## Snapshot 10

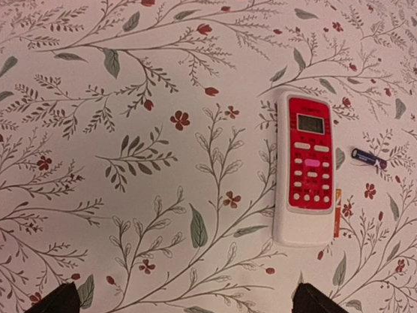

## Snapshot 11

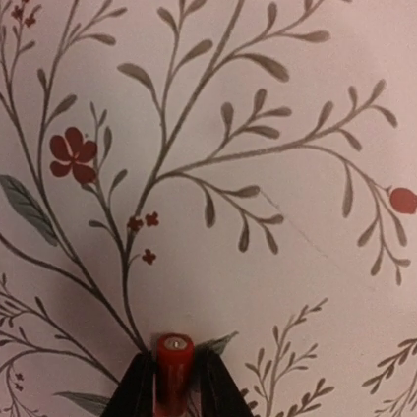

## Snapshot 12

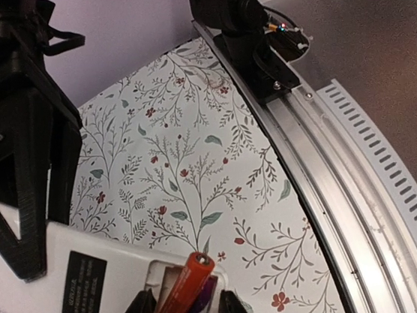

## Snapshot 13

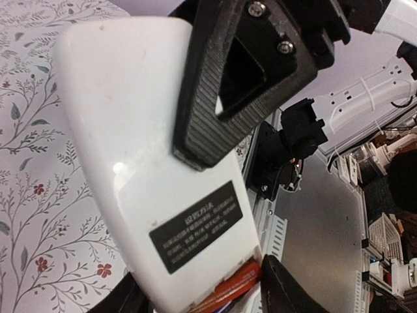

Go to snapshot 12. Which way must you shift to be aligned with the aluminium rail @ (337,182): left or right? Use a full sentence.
In the photo, the aluminium rail @ (337,182) is found to the right of the gripper.
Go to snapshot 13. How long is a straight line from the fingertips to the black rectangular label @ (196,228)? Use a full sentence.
The separation between the fingertips and the black rectangular label @ (196,228) measures 3.7 centimeters.
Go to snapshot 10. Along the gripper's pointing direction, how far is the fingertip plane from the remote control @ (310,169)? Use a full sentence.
The along-axis distance from the fingertips to the remote control @ (310,169) works out to 11.4 centimeters.
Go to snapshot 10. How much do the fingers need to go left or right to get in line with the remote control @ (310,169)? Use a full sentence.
Measured sideways from the fingers, the position of the remote control @ (310,169) is 10.1 centimeters right.
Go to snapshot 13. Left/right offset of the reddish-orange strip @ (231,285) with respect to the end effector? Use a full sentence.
The lateral offset of the reddish-orange strip @ (231,285) from the gripper fingertips is 1.0 centimeters right.
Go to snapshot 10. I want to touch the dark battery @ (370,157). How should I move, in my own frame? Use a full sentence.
Expressed in the hand's own frame, the displacement to the dark battery @ (370,157) is 17.9 centimeters right, 1.2 centimeters up and 13.0 centimeters forward.
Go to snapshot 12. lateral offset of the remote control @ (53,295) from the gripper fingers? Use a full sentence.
The horizontal offset in the image from the tool tip to the remote control @ (53,295) is 5.7 centimeters left.
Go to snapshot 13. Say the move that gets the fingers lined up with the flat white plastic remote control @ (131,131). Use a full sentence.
The in-plane displacement between the gripper axis and the flat white plastic remote control @ (131,131) amounts to 2.1 centimeters left and 6.8 centimeters up.
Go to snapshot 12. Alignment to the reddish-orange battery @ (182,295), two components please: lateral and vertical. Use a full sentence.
To aim the arm at the reddish-orange battery @ (182,295), jog it 0.2 centimeters left and 1.0 centimeters up.
